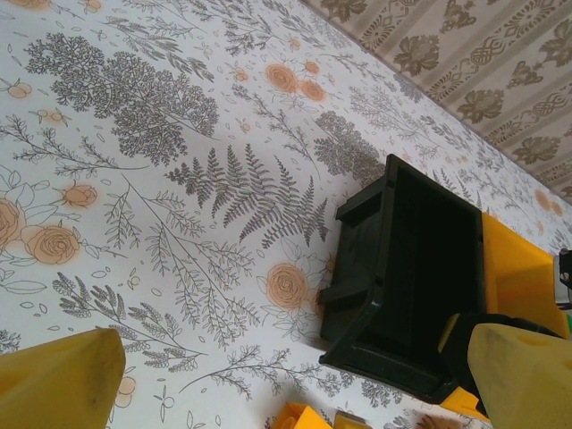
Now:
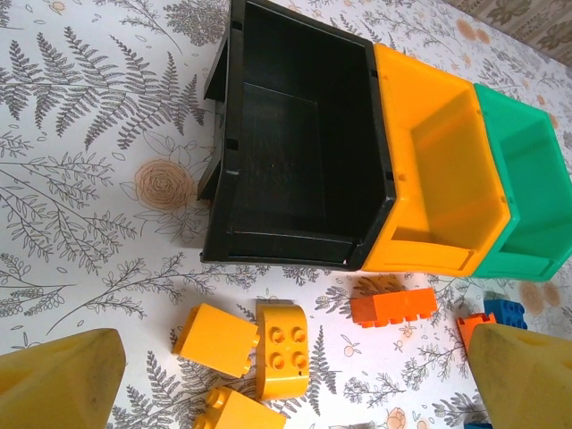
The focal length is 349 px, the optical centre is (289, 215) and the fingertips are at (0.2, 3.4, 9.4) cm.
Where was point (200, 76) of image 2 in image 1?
[330, 200]
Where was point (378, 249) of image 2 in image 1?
[458, 394]
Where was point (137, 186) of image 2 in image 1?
[268, 281]
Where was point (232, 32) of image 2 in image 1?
[387, 189]
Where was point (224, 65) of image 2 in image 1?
[372, 209]
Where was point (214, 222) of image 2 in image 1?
[344, 336]
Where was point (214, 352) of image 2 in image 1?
out of view
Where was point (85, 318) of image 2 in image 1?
[208, 387]
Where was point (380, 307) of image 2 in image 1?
out of view
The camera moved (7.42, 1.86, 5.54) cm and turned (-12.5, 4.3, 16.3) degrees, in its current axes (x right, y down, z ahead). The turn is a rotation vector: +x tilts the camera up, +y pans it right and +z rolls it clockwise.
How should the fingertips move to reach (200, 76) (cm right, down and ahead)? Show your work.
Same point in image 1: (330, 200)
Lens distortion: small
Corrected for the turn = (330, 200) rotated by (12.5, -4.3, -16.3) degrees = (288, 115)
Disparity in x = 288 - 200 = 88 px
Pixels from centre = 288 - 289 = -1 px
Depth = (focal length × move right - pixels from centre × move ahead) / disparity = (349 × 7.42 - (-1) × 5.54) / 88 = (2589.58 - (-5.54)) / 88 = 2595.12 / 88 = 29.5 cm
Right of the camera = (x - centre x) × depth / focal length = (200 - 289) × 29.5 / 349 = -7.5 cm
Down from the camera = (y - centre y) × depth / focal length = (76 - 215) × 29.5 / 349 = -11.7 cm
From the fingertips = (right, down, depth) - fingertips = (-7.5, -11.7, 29.5) - (0.2, 3.4, 9.4) = (-7.7, -15.1, 20.1) cm
Between the fingers? no
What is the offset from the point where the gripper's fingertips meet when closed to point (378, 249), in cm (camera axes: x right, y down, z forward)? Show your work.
Same point in image 1: (458, 394)
Lens distortion: small
Corrected for the turn = (458, 394) rotated by (12.5, -4.3, -16.3) degrees = (446, 259)
Disparity in x = 446 - 378 = 68 px
Pixels from centre = 446 - 289 = 157 px
Depth = (focal length × move right - pixels from centre × move ahead) / disparity = (349 × 7.42 - 157 × 5.54) / 68 = (2589.58 - 869.78) / 68 = 1719.8 / 68 = 25.3 cm
Right of the camera = (x - centre x) × depth / focal length = (378 - 289) × 25.3 / 349 = 6.5 cm
Down from the camera = (y - centre y) × depth / focal length = (249 - 215) × 25.3 / 349 = 2.5 cm
From the fingertips = (right, down, depth) - fingertips = (6.5, 2.5, 25.3) - (0.2, 3.4, 9.4) = (6.3, -0.9, 15.9) cm
Between the fingers? no
